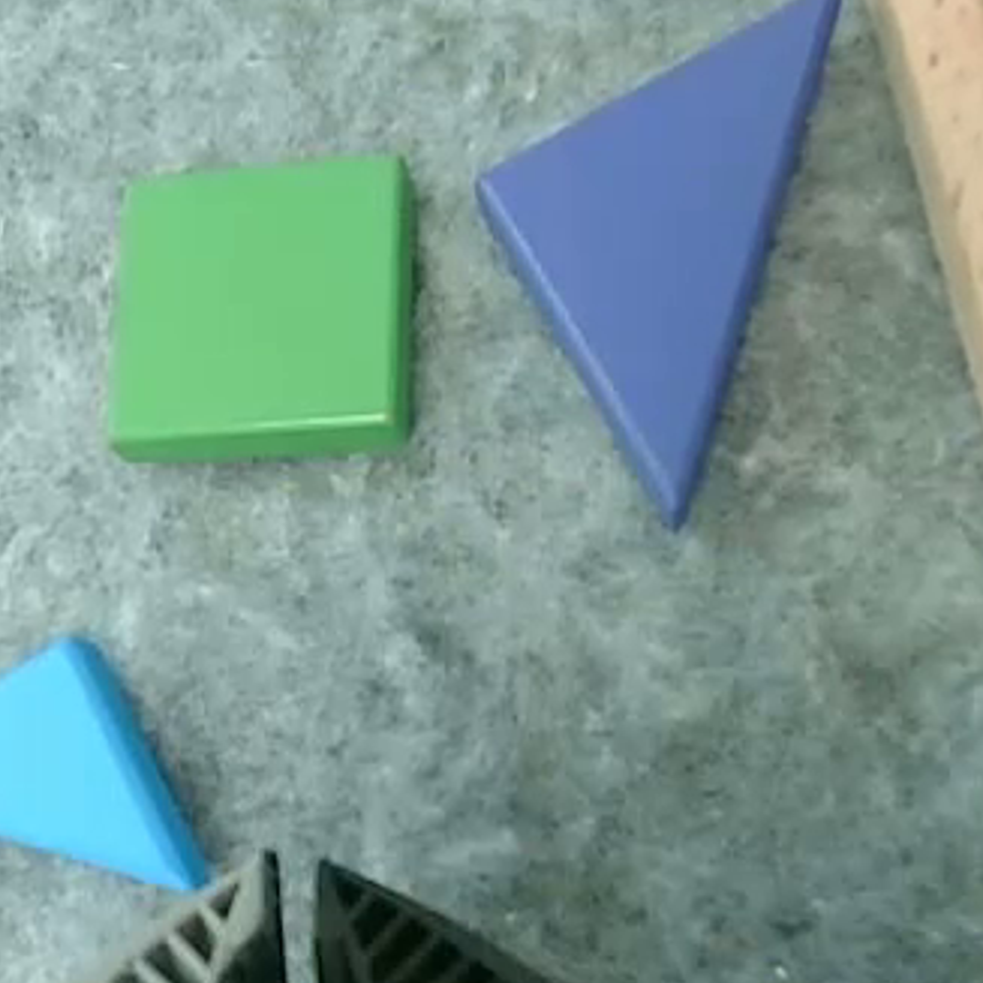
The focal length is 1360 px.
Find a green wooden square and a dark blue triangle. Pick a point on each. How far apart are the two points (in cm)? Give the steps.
Green wooden square: pixel (263, 305), depth ~ 16.3 cm
Dark blue triangle: pixel (677, 223), depth ~ 15.9 cm
Offset across the image ~ 4.9 cm
Depth offset = 16.3 - 15.9 = 0.4 cm
Distance = sqrt(offset across the image**2 + depth offset**2) = sqrt(4.9**2 + 0.4**2) = 4.9 cm
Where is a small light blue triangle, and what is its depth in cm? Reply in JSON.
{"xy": [34, 765], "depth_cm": 16.2}
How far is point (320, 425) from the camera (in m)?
0.16
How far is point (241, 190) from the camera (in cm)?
16.5
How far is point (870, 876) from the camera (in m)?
0.15
